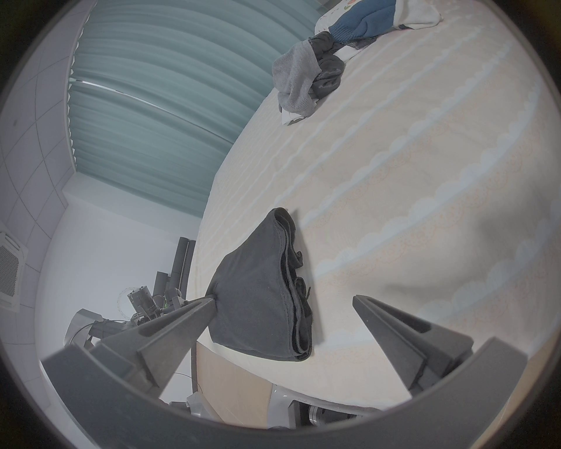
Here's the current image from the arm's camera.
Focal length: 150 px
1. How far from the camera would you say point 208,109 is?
~1169 millimeters
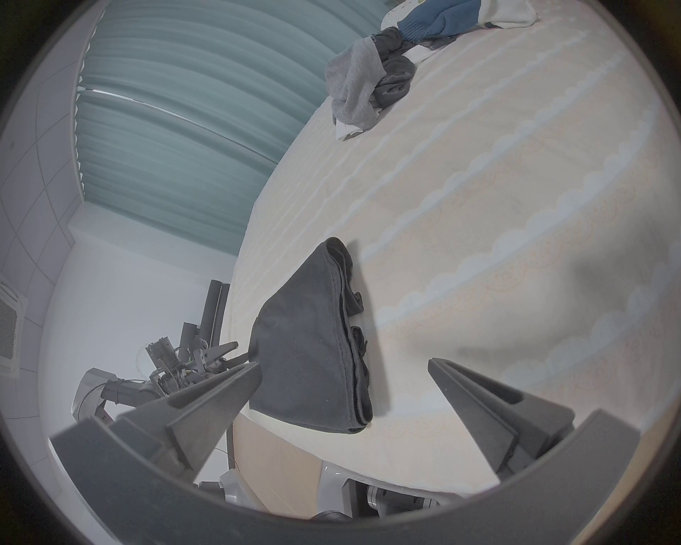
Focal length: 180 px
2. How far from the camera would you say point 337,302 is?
~182 millimeters
